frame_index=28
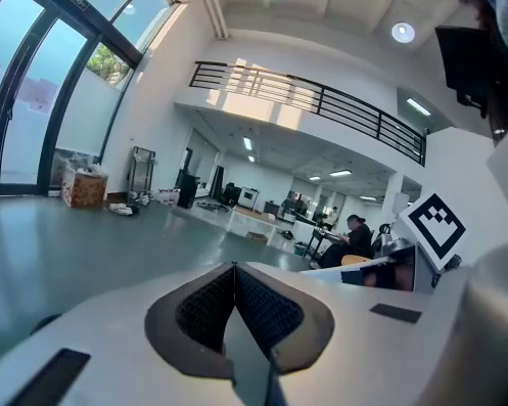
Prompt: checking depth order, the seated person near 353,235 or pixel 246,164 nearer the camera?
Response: It's the seated person near 353,235.

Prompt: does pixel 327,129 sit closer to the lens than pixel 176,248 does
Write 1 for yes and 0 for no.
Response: 0

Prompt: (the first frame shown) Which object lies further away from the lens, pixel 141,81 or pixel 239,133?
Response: Pixel 239,133, I'd say.

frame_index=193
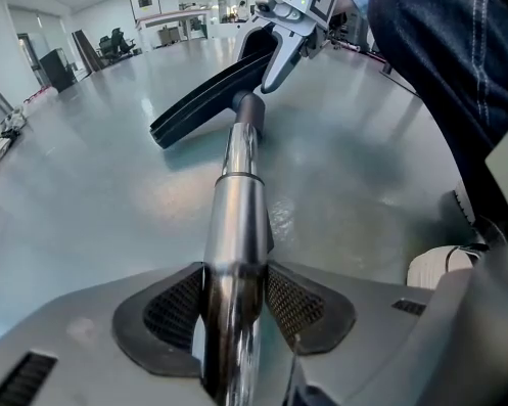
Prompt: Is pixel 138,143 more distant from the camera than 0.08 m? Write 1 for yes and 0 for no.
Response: 1

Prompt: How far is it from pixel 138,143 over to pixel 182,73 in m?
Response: 0.4 m or so.

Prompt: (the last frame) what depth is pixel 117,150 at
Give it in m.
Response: Somewhere near 0.2 m.

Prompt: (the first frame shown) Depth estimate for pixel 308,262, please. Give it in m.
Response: The depth is 2.9 m.

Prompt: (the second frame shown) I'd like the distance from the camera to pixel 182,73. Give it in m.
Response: Its depth is about 0.4 m.

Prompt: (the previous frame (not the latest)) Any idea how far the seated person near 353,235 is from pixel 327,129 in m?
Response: Around 2.1 m.

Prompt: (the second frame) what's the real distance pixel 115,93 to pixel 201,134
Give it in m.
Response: approx 0.4 m

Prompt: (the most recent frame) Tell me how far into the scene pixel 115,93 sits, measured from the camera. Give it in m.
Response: I'd say 0.3 m.

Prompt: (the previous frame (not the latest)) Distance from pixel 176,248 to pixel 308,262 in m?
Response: roughly 2.3 m

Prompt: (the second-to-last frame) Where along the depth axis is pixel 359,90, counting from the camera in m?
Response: Around 2.8 m.

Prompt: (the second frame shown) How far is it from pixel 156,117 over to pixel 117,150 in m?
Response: 0.1 m or so.

